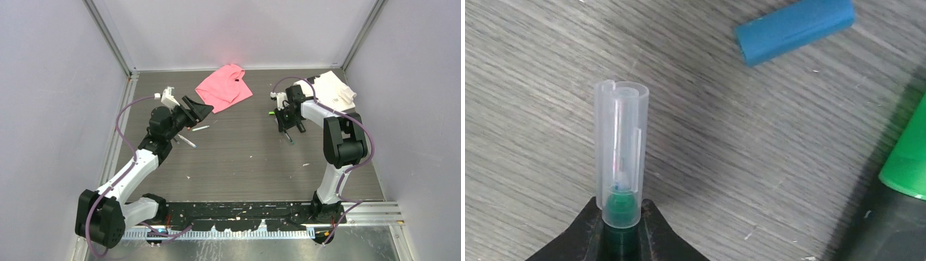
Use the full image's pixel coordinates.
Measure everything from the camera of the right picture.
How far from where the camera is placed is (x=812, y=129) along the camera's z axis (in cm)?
14.4

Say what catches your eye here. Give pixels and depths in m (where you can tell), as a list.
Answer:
- clear cap (622, 137)
- blue cap (795, 24): 0.122 m

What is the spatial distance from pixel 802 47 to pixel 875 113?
1.33 inches

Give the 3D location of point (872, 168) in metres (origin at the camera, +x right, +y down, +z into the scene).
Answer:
(0.060, 0.014, 0.152)

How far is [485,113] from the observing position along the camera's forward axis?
0.14m

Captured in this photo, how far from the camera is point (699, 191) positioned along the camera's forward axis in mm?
152

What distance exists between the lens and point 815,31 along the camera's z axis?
0.12 metres

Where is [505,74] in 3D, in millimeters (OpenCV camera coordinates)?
(-64, -19, 130)

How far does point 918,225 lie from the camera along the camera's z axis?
0.468ft

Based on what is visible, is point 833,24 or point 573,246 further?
point 833,24

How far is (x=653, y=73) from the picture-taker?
133 millimetres

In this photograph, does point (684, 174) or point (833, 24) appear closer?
point (833, 24)

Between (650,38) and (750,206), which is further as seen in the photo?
(750,206)

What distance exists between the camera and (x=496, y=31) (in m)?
0.12

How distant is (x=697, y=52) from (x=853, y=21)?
0.144ft

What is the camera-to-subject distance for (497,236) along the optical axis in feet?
0.51

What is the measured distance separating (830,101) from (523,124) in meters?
0.10

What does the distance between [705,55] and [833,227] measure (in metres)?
0.08
